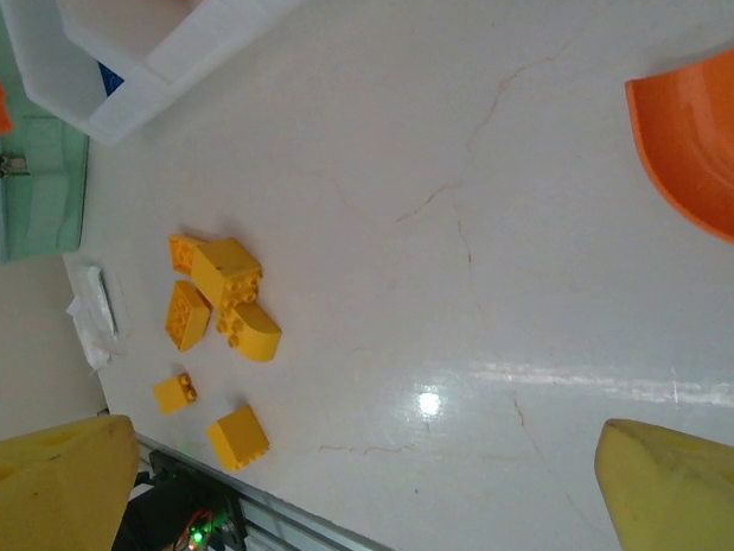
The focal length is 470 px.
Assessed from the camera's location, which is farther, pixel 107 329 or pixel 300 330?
pixel 107 329

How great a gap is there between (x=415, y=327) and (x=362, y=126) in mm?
109

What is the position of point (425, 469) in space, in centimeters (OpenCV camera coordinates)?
(3.4, 11.4, 27.3)

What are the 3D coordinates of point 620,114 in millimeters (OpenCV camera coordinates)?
(90, -57, 164)

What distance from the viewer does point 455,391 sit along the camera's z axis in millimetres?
244

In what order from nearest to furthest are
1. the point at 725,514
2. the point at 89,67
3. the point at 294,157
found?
the point at 725,514 → the point at 294,157 → the point at 89,67

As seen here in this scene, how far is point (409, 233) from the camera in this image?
9.40 inches

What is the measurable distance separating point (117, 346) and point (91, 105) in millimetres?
332

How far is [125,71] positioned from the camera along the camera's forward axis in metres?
0.289

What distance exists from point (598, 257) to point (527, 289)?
0.033 m

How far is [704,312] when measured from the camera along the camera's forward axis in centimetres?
16.2

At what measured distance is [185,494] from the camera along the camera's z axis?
0.503 m

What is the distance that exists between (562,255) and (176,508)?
0.485m

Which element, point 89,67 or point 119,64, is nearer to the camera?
point 119,64

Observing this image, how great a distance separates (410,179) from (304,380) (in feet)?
0.566

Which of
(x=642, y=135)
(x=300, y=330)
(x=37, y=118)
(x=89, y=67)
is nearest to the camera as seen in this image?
(x=642, y=135)

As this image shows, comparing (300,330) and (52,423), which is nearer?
(300,330)

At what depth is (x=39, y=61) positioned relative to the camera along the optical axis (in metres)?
0.346

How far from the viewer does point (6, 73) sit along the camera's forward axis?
1.396 ft

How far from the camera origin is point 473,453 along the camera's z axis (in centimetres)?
24.6

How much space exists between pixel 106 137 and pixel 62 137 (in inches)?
5.37

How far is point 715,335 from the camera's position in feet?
0.530

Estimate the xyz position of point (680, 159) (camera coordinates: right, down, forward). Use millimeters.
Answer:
(98, -36, 145)
